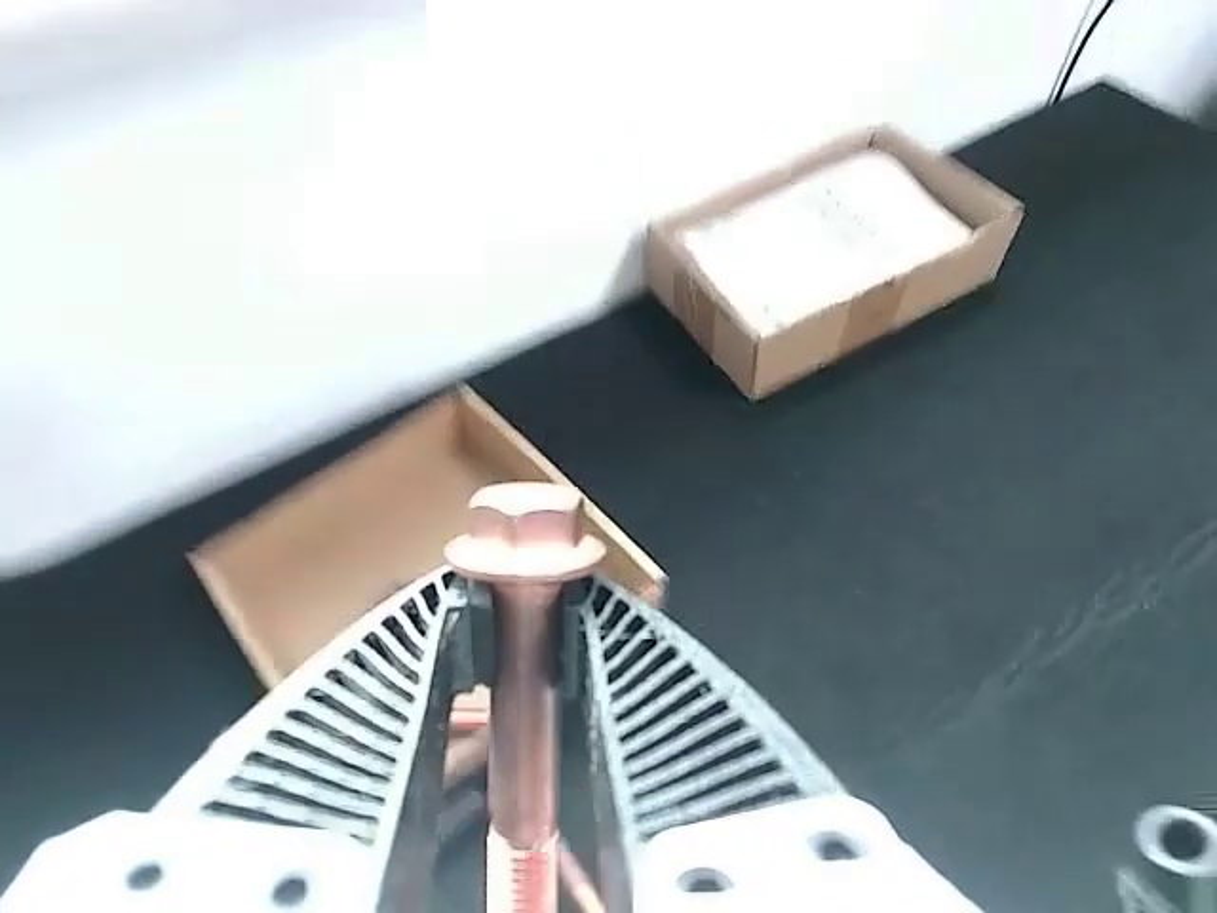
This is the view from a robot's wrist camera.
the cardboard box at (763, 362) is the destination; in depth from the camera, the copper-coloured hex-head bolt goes farther
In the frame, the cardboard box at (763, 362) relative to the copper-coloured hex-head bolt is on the right.
